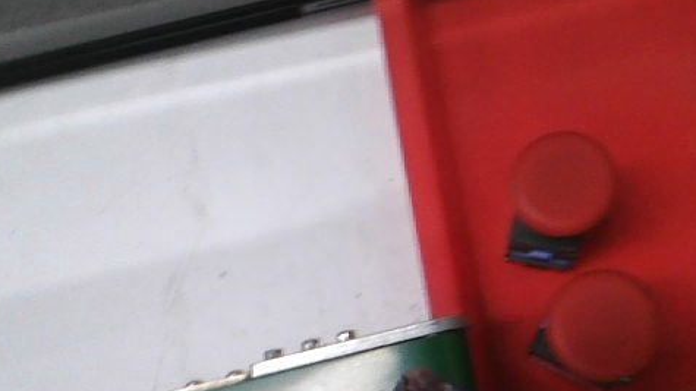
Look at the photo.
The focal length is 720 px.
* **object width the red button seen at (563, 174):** 1.4 inches
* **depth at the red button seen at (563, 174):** 10.1 inches
